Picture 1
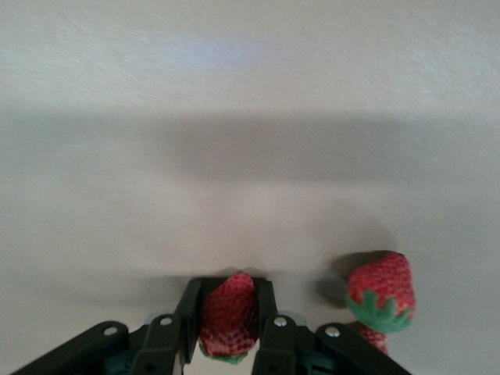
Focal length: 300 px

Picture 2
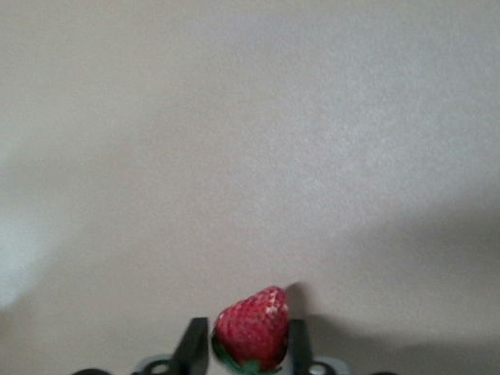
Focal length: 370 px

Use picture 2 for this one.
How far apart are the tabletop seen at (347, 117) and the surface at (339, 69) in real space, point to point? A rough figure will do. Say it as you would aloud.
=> Two centimetres.
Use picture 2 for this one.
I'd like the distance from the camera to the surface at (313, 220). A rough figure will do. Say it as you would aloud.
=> Sixteen centimetres.
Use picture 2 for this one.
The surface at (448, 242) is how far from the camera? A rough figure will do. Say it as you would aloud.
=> Thirteen centimetres.
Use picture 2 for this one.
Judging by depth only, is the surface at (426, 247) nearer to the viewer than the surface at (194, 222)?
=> Yes.
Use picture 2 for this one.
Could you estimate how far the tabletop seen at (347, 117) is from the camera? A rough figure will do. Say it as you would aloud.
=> Fifteen centimetres.
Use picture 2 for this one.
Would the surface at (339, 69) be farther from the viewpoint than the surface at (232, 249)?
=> No.
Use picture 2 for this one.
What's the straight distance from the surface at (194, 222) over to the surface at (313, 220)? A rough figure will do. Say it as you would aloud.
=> Six centimetres.
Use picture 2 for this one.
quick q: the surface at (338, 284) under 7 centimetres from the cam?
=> No.
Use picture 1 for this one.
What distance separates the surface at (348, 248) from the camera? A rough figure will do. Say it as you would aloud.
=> Sixteen centimetres.
